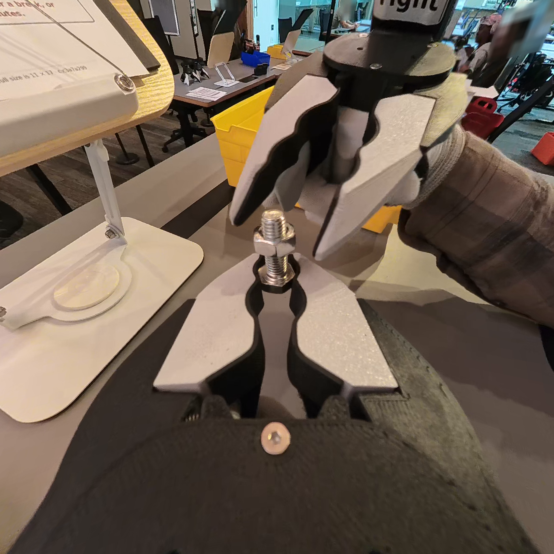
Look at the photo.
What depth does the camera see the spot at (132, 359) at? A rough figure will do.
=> Judging by eye, the spot at (132, 359) is 7 cm from the camera.
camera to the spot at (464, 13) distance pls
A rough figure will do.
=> The camera is separated from the spot at (464, 13) by 421 cm.
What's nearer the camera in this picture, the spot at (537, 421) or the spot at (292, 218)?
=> Between the spot at (292, 218) and the spot at (537, 421), the nearer to the camera turns out to be the spot at (537, 421).
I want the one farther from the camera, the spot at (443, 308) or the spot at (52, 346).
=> Ranking the spot at (443, 308) and the spot at (52, 346) by depth, the farther comes out as the spot at (443, 308).
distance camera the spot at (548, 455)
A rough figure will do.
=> The distance from the camera to the spot at (548, 455) is 19 cm.
